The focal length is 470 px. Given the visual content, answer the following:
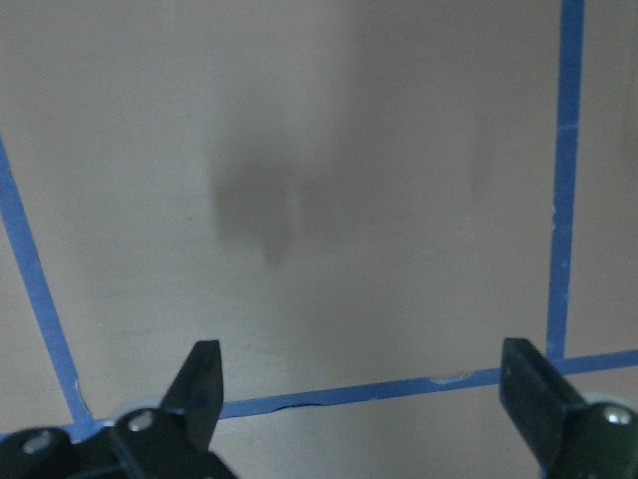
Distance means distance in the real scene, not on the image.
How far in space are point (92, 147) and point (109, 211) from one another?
2.8 cm

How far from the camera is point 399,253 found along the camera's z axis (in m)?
0.215

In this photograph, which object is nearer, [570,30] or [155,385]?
[570,30]

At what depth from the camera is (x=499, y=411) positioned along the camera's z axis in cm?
24.5

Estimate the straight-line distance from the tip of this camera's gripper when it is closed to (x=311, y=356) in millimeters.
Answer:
75

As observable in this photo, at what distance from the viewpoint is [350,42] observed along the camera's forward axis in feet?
0.613

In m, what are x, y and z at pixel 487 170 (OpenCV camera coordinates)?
(0.071, -0.030, 0.205)

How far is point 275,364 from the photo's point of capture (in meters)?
0.230

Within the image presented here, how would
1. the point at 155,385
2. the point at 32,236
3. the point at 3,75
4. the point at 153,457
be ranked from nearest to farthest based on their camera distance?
the point at 153,457, the point at 3,75, the point at 32,236, the point at 155,385

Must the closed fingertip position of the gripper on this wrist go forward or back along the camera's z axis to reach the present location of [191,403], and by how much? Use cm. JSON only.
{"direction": "back", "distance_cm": 4.6}

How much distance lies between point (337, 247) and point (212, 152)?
69mm

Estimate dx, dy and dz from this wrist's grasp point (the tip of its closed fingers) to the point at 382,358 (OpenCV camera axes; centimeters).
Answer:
(1.6, 2.1, 7.3)

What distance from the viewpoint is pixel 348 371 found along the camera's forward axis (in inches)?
9.17

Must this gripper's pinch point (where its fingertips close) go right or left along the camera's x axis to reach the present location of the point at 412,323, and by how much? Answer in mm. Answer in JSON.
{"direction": "right", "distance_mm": 30}

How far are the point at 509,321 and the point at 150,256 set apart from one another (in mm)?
174

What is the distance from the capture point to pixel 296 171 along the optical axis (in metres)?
0.201

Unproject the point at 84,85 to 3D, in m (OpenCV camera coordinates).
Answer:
(-0.097, -0.061, 0.186)

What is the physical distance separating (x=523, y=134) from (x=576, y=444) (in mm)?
145

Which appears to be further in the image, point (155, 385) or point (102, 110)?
point (155, 385)

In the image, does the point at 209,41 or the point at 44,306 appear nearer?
the point at 209,41

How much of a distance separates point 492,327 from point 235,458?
14.9 cm

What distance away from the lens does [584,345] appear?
236 millimetres

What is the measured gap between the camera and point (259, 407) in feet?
0.776

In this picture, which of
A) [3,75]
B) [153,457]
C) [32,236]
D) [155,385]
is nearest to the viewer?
[153,457]

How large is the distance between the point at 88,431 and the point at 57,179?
0.423 feet

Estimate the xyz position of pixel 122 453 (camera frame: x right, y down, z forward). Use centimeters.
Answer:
(-3.9, 4.1, 8.9)

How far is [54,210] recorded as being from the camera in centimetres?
20.1
